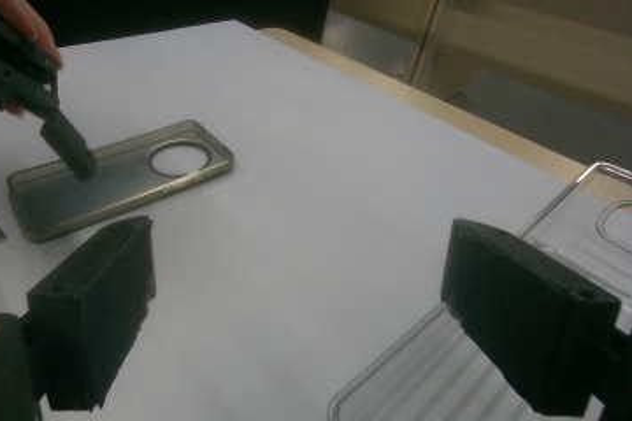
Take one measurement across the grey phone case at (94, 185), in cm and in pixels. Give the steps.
True span: about 17.5 cm
Opposite edges: (15, 212), (221, 143)
Apparent span = sqrt((221 - 15)^2 + (212 - 143)^2) = 217 px
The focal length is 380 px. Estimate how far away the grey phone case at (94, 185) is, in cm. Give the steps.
Depth = focal length * true span / apparent span = 380 * 17.5 / 217 = 30.6 cm
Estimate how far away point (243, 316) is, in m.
0.225
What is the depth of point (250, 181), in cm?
32.0
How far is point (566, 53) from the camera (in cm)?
129.0
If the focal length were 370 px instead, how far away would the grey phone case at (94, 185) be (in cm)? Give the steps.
Depth = focal length * true span / apparent span = 370 * 17.5 / 217 = 29.8 cm
